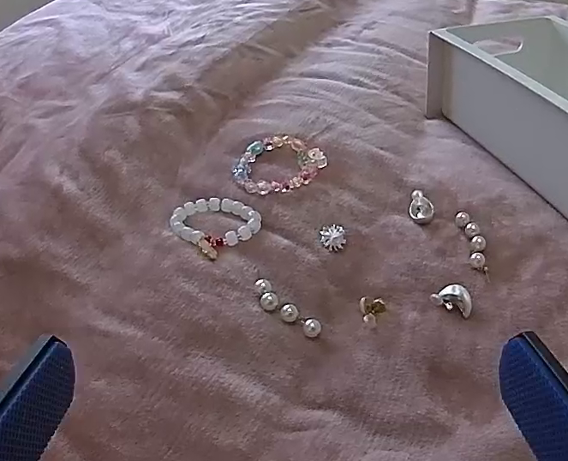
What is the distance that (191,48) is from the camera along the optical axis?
0.619 m

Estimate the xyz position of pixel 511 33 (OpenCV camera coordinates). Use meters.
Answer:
(0.257, -0.216, 0.520)

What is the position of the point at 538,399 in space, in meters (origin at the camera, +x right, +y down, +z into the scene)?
(0.051, 0.035, 0.093)

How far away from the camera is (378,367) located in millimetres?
307

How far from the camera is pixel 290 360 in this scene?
1.043 ft

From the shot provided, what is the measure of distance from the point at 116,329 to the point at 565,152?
1.168ft

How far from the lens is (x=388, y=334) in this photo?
1.069 feet

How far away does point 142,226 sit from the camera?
0.403 m

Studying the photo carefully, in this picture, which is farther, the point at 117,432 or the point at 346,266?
the point at 346,266

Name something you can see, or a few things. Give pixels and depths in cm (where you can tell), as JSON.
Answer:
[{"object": "silver pearl-topped earring", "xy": [421, 207], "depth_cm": 41.1}, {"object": "curved pearl string", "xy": [472, 240]}, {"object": "silver drop earring", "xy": [455, 300], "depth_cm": 34.1}, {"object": "white bead bracelet", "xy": [215, 223]}, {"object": "pastel bead bracelet", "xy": [281, 164]}]

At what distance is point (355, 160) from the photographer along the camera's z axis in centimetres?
45.8

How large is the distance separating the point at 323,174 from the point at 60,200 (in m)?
0.222

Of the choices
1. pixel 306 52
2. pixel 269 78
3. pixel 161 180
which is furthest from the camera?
pixel 306 52

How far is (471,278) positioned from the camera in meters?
0.361

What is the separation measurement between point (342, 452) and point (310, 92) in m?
0.386

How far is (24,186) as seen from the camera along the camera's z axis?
16.74 inches

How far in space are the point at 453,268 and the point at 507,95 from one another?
17.0 cm
